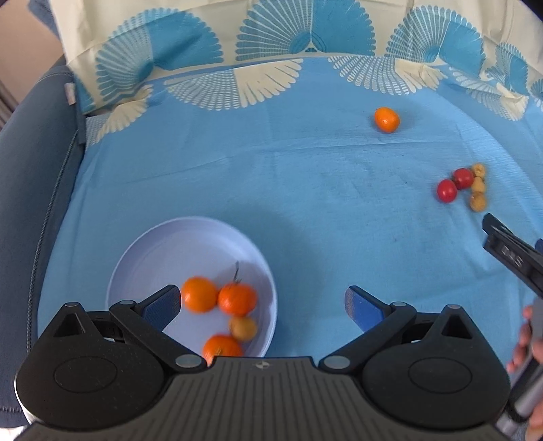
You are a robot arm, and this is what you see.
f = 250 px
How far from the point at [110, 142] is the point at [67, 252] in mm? about 211 mm
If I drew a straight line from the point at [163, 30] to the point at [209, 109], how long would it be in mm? about 185 mm
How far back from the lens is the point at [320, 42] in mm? about 368 mm
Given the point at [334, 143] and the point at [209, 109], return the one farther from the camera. the point at [209, 109]
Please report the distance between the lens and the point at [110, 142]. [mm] about 379 mm
